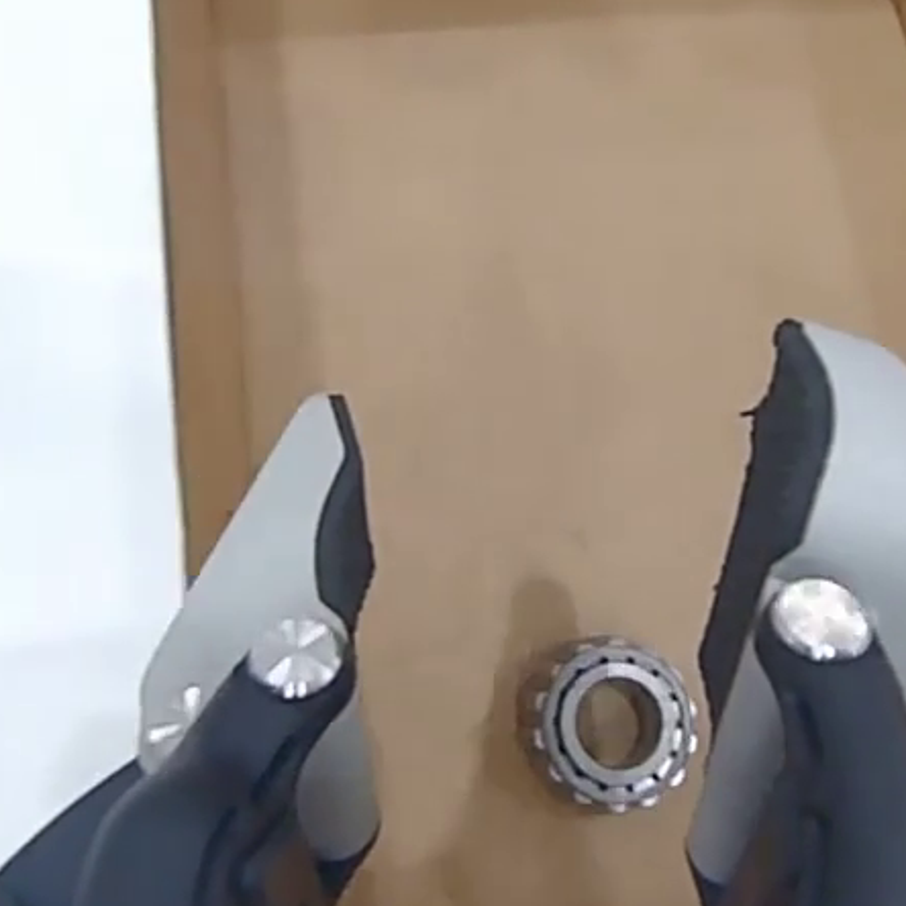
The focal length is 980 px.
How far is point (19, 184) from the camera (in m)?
0.245
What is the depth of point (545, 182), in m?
0.256
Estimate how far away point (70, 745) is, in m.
0.209
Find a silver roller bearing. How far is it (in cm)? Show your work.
Position in the image: (617, 733)
Edges: (569, 796), (658, 657)
Span in the image = sqrt((658 - 569)**2 + (796 - 657)**2) = 165 px
Real span ~ 3.4 cm
Depth = focal length * real span / span in the image = 980 * 3.4 / 165 = 20.2 cm
